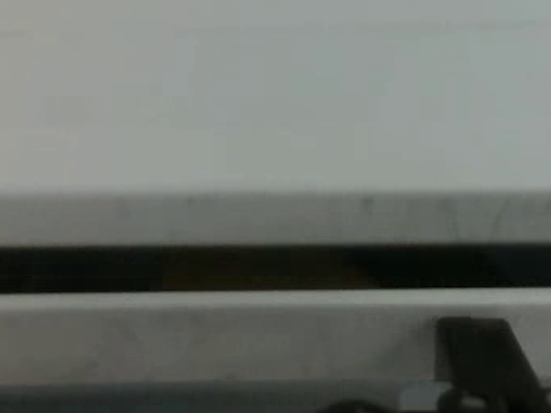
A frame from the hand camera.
From this vantage point, how far off is the point at x=262, y=193? Use cm.
18.3 cm
Quick one: depth of the point at x=236, y=208? Use cm.
18.4 cm
What is the Euclidean distance between the point at x=322, y=116 and the point at x=363, y=196? Use cm.
2.4 cm
Could you estimate how far the point at x=498, y=235 is from the camera? Use cm.
18.4 cm
Distance between the point at x=344, y=232 and the point at x=306, y=145 please
Use cm.
1.9 cm
What's the camera depth reading for the point at x=306, y=145? Use cm.
19.2 cm
please estimate depth for the point at x=344, y=232
Use cm.
18.6 cm
Along the viewing direction, how far away is the point at x=363, y=196? Use cm.
18.2 cm
